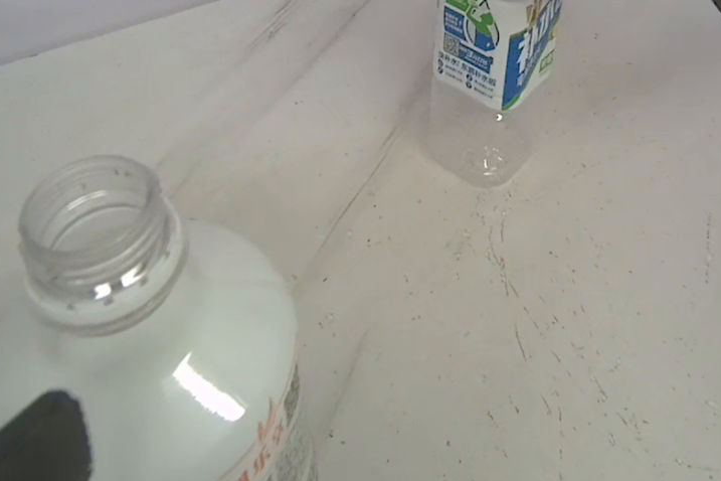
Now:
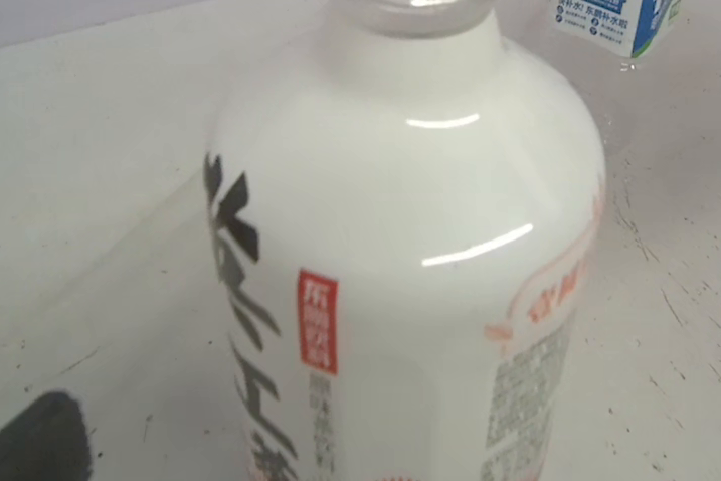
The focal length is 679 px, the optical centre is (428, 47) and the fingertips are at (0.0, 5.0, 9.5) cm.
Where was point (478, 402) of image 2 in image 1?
out of view
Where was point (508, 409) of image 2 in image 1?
out of view
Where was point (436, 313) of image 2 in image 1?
out of view
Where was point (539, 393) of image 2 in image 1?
out of view
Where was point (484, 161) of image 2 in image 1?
[158, 417]
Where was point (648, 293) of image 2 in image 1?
[502, 328]
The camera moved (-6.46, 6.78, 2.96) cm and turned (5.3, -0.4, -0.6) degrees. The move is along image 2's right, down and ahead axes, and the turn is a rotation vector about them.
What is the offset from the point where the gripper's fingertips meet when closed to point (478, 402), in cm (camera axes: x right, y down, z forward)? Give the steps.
Same point in image 1: out of view, so can't triangulate
Depth ≈ 11.2 cm
Right of the camera ≈ 0.8 cm
Down from the camera ≈ 5.5 cm
Offset = (right, down, depth) − fingertips = (0.8, 5.5, 11.2) − (0.0, 5.0, 9.5) = (0.8, 0.5, 1.7) cm
Would closing now pinch that exact spot? maybe
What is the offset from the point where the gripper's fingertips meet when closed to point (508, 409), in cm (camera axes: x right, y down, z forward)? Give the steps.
Same point in image 1: out of view, so can't triangulate
Depth ≈ 11.9 cm
Right of the camera ≈ 1.4 cm
Down from the camera ≈ 5.9 cm
Offset = (right, down, depth) − fingertips = (1.4, 5.9, 11.9) − (0.0, 5.0, 9.5) = (1.4, 0.9, 2.4) cm
Would closing now pinch that exact spot? no
